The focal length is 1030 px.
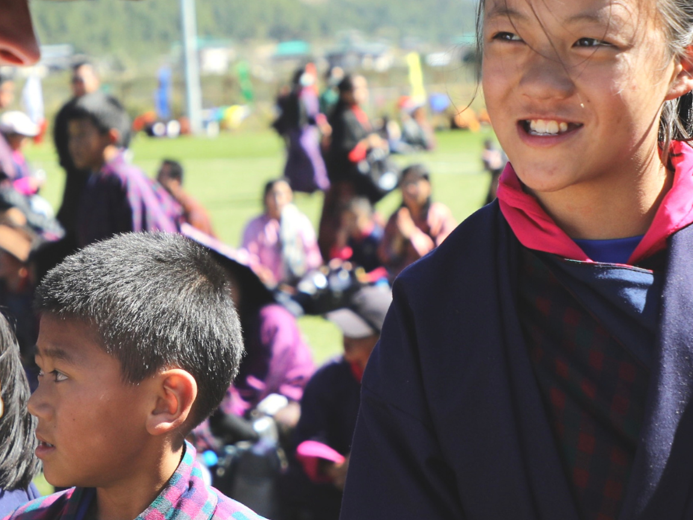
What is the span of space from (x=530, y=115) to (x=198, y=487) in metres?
0.99

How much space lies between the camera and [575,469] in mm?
1585

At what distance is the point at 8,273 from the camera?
5.65 meters

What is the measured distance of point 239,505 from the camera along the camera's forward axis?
208 cm

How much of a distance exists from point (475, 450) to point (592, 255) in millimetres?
373

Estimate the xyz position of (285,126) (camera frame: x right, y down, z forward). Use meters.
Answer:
(-0.68, -1.50, 11.44)

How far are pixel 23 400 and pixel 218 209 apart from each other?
40.3 ft

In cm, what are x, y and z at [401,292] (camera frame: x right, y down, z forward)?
(9, 5, 169)

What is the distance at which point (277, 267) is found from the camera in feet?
26.5

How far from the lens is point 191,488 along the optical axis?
6.66 feet

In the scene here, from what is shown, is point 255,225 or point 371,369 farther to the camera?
point 255,225

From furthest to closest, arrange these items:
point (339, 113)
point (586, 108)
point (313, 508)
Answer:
1. point (339, 113)
2. point (313, 508)
3. point (586, 108)

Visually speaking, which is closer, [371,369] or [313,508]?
[371,369]

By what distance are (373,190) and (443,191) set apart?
601cm

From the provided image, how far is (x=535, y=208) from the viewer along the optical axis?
1676 millimetres

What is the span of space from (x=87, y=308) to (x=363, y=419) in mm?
790

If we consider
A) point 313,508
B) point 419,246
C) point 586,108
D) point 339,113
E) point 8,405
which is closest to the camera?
point 586,108

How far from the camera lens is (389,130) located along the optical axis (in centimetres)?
1930

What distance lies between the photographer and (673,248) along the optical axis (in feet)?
5.31

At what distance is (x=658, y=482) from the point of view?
1.50 meters

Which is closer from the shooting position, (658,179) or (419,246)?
(658,179)

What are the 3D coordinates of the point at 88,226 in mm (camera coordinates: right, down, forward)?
(-1391, -181, 5451)

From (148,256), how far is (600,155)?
44.0 inches
